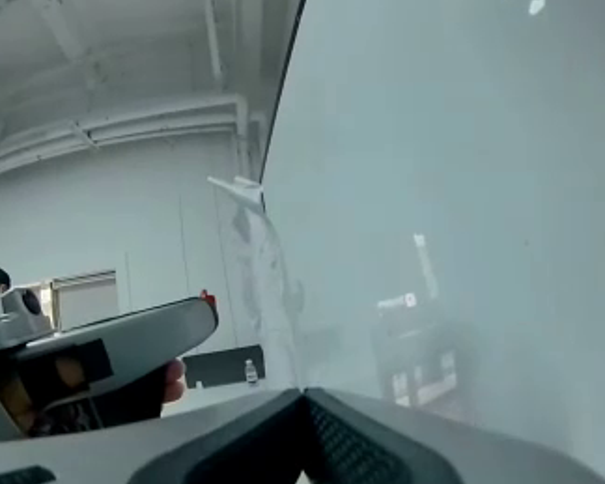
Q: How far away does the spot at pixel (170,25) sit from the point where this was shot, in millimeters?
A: 1659
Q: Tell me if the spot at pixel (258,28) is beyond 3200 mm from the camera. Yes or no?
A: no
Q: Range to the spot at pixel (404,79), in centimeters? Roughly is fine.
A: 18
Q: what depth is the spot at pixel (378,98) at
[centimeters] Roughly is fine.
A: 22
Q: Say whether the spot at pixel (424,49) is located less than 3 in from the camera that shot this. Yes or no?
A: no
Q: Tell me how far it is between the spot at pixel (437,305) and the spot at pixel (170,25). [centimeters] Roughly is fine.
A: 243
